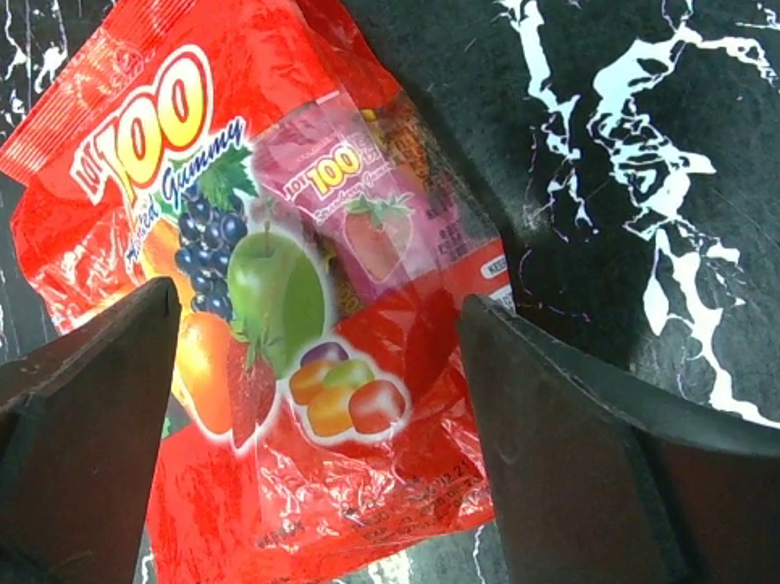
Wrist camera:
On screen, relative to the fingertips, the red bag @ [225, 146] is higher.
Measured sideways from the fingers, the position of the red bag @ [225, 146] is 2.2 centimeters left.
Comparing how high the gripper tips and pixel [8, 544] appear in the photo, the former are higher.
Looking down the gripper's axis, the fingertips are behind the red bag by 3.8 centimeters.
